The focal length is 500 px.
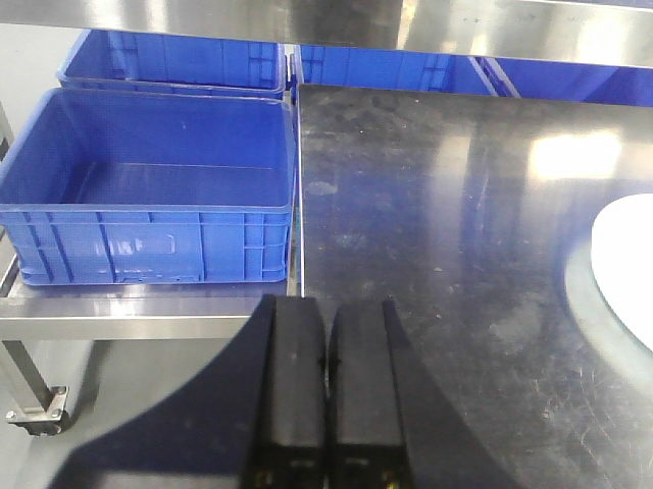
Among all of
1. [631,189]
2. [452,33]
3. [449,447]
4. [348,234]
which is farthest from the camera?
[452,33]

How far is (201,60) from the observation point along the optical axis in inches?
50.52

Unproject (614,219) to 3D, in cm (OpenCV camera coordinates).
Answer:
(22.2, -0.1, 38.0)

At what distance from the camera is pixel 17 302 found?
2.435ft

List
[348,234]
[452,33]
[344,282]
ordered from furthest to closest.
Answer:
[452,33], [348,234], [344,282]

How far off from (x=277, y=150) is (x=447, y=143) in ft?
1.93

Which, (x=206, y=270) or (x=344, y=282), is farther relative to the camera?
(x=206, y=270)

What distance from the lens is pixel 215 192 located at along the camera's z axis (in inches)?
38.28

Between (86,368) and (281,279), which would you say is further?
(86,368)

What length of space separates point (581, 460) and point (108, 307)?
66.4 centimetres

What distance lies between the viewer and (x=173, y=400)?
7.9 cm

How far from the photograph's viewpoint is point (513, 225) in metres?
0.39

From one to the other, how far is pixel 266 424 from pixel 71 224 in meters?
0.69

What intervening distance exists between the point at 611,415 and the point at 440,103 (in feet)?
1.09

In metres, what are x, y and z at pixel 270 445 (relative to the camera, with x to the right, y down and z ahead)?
(-0.007, 0.036, 0.080)

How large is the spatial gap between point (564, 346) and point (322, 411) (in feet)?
0.90

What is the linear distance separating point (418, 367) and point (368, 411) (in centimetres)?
1.7

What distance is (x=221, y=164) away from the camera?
1030mm

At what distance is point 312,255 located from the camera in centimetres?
35.0

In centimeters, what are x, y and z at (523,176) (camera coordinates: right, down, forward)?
(18.0, -3.8, 44.1)

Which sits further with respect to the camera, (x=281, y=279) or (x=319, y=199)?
(x=281, y=279)

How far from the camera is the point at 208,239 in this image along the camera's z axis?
746 millimetres

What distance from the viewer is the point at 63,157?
913 mm
